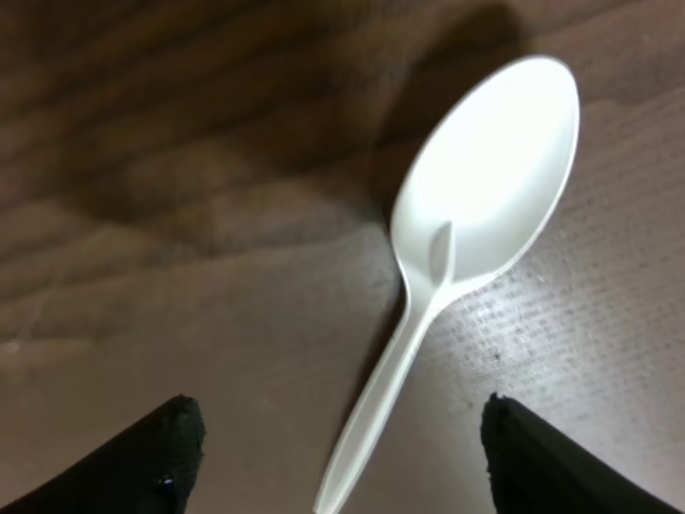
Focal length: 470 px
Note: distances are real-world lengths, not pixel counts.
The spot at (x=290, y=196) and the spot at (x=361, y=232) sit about twenty-two millimetres from each other.
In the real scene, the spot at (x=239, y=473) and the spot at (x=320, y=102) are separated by one hundred thirty-two millimetres, point to point.
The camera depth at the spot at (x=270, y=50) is one hundred nine millimetres.
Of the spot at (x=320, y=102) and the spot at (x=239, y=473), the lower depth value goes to the spot at (x=320, y=102).
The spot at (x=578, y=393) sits one hundred fifty-seven millimetres from the camera.
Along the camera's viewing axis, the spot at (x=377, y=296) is one hundred thirty-eight millimetres out.
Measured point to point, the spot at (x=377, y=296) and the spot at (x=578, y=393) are eighty millimetres apart.
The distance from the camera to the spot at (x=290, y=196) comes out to one hundred twenty-four millimetres.
